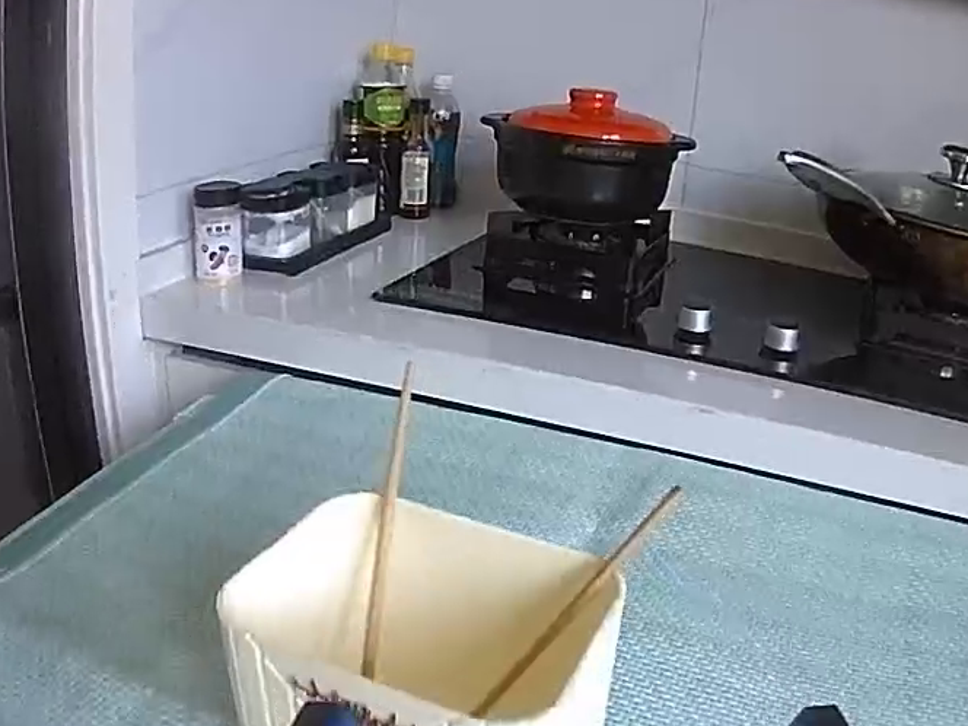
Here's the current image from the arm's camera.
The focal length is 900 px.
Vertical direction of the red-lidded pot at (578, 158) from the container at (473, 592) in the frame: up
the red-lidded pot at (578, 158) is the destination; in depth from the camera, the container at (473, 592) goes farther
